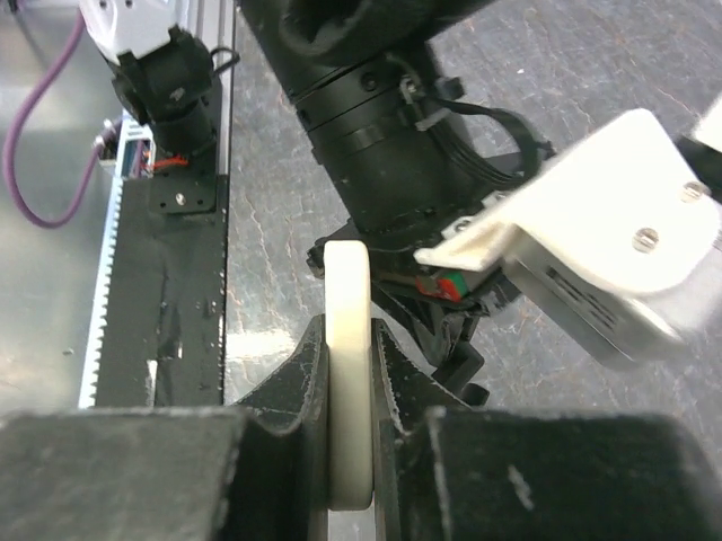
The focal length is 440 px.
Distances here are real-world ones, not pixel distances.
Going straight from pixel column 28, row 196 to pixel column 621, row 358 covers 580 millimeters.
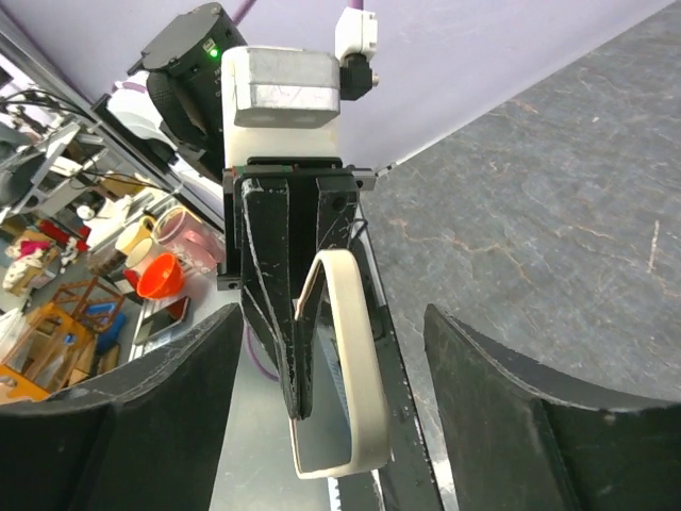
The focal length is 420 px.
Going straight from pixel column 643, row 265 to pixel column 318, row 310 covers 411 millimeters.
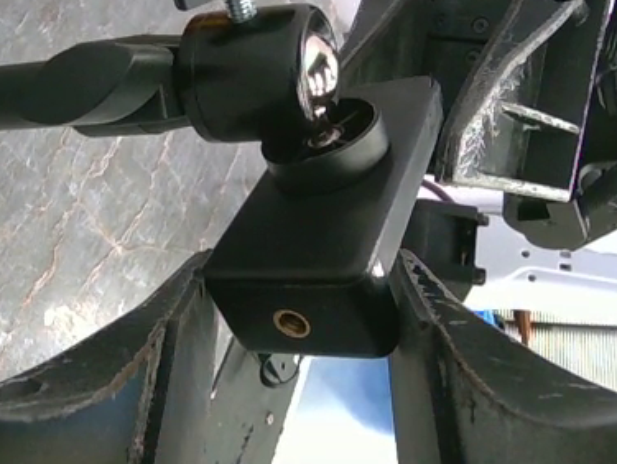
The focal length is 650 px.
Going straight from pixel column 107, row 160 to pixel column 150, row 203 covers 44 millimeters.
